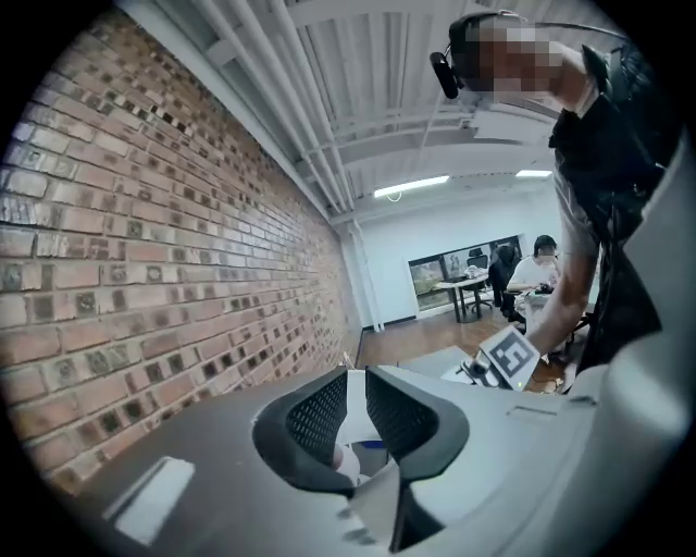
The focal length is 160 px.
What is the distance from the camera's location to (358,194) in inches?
124.72

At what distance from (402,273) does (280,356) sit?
10.406 ft

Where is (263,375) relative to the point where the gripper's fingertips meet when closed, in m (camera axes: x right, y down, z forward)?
(-0.390, 0.361, 0.494)

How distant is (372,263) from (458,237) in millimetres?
2113

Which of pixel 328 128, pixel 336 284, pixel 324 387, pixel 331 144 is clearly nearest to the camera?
pixel 324 387

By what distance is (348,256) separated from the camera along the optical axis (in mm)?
3541

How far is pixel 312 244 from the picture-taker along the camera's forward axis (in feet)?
5.685

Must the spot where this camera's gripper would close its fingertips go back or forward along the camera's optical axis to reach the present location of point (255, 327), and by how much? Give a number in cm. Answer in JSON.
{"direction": "forward", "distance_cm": 53.8}

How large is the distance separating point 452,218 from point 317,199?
9.951ft

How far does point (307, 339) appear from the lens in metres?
1.087

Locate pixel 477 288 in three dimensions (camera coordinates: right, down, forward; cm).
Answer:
(220.1, 15.2, 247.1)

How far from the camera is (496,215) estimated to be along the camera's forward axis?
3184 mm

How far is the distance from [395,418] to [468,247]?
4314 millimetres

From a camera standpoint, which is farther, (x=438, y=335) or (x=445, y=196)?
(x=445, y=196)

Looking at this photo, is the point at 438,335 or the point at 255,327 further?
the point at 438,335

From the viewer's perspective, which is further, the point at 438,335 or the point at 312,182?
the point at 438,335

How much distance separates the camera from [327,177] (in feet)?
6.025

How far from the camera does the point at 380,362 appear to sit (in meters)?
2.119

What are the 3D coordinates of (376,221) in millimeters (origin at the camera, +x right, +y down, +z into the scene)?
(545, -1296, 3486)

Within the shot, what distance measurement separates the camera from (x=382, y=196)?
3.011 m

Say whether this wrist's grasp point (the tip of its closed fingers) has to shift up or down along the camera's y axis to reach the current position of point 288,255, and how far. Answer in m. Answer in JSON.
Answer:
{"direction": "up", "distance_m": 0.234}

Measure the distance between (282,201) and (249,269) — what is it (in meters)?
0.764

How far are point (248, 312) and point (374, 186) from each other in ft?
10.504

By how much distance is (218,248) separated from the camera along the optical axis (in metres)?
0.536

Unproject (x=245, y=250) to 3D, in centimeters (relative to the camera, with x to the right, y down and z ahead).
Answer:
(-50.7, -14.0, 69.6)

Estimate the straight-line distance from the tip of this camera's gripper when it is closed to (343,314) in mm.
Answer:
2200

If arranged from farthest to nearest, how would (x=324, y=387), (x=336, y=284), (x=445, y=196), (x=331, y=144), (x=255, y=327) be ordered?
(x=445, y=196), (x=336, y=284), (x=331, y=144), (x=255, y=327), (x=324, y=387)
